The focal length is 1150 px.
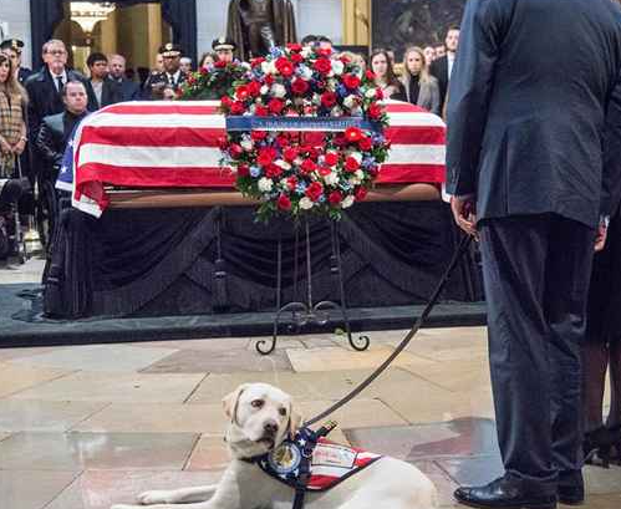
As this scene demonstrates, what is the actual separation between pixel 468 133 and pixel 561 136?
31cm

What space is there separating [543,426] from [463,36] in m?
1.35

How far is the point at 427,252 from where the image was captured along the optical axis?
27.4ft

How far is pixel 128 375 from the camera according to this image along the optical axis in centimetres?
645

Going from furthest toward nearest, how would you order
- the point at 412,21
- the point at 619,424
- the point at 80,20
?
the point at 80,20 → the point at 412,21 → the point at 619,424

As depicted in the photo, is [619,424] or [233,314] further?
[233,314]

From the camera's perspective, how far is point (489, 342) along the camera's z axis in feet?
13.1

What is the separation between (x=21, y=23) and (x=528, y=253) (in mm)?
15226

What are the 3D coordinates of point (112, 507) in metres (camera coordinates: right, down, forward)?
(-0.68, 0.87, 3.99)

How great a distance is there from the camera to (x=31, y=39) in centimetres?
1770

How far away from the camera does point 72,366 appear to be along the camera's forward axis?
671 centimetres

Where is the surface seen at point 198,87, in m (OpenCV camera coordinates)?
(-0.82, -1.22, 8.47)

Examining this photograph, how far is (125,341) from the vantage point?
7410mm

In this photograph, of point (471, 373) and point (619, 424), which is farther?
point (471, 373)

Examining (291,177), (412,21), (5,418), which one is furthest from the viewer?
(412,21)

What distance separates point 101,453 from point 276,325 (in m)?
2.49

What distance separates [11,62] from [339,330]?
640 centimetres

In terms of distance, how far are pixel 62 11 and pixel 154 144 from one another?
1110 cm

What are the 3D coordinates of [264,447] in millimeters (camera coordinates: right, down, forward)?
(-146, 611, 3665)

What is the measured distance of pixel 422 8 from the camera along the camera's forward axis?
1901 centimetres

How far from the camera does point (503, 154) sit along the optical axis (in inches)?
152

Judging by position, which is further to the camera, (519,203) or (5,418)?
(5,418)

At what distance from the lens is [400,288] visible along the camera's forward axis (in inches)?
324
